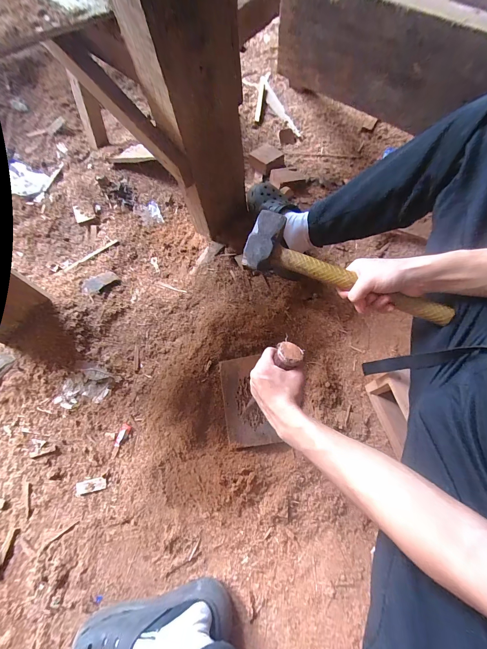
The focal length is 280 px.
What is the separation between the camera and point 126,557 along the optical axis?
0.539 m

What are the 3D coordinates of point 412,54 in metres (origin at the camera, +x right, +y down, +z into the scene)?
(0.256, -0.409, 0.421)

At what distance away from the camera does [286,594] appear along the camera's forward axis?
1.633 ft

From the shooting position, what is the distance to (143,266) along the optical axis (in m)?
0.789

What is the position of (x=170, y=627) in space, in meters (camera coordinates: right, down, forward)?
(-0.112, 0.462, 0.424)

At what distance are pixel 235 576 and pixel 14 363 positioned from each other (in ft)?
2.145

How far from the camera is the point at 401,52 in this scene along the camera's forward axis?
425 millimetres

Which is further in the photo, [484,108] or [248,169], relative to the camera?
[248,169]

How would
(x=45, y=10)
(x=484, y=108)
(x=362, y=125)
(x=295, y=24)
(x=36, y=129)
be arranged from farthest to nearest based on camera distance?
(x=36, y=129)
(x=362, y=125)
(x=295, y=24)
(x=45, y=10)
(x=484, y=108)

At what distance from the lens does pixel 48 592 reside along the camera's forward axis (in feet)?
1.718

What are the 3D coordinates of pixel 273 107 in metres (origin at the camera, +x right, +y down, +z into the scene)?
(0.113, -0.820, 1.050)

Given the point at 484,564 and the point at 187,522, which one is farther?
the point at 187,522

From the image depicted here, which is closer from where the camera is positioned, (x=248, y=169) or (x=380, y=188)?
(x=380, y=188)

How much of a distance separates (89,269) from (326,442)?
74.1 centimetres

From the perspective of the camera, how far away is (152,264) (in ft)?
2.565

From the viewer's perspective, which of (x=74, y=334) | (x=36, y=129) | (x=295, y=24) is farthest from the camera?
(x=36, y=129)

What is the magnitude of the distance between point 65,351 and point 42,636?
527 mm

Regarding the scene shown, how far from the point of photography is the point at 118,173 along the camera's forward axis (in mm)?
929

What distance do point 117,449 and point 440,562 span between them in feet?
1.877

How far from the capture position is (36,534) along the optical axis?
56.7 centimetres

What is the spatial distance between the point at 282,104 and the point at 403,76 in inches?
29.37

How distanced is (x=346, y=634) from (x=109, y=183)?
124.0 cm

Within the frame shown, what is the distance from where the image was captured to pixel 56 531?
1.851ft
